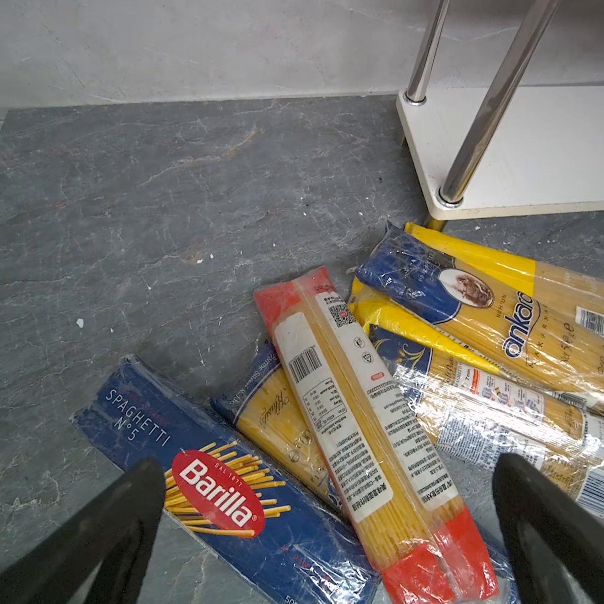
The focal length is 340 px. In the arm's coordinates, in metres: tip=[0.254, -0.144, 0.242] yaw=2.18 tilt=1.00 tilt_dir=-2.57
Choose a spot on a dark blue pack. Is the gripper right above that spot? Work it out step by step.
Dark blue pack: pixel (292, 548)
Where the gripper would land: (311, 494)
Gap right in the image ≈ -0.013 m
Gap up in the image ≈ -0.030 m
Image right, in the arm's axes = (cos(yaw), sin(yaw)) = (cos(2.18), sin(2.18)) = (-0.572, 0.820)
Image up, in the arm's axes = (-sin(yaw), cos(yaw)) = (-0.820, -0.572)
Move = gap right * image right + gap up * image up = -0.013 * (-0.572, 0.820) + (-0.030) * (-0.820, -0.572) = (0.032, 0.006) m
New position = tip + move = (0.254, -0.144) + (0.032, 0.006) = (0.286, -0.138) m
Distance to move = sqrt(0.032^2 + 0.006^2) = 0.033 m
Lined up (within 0.02 m)? 0.033 >= 0.02, so no
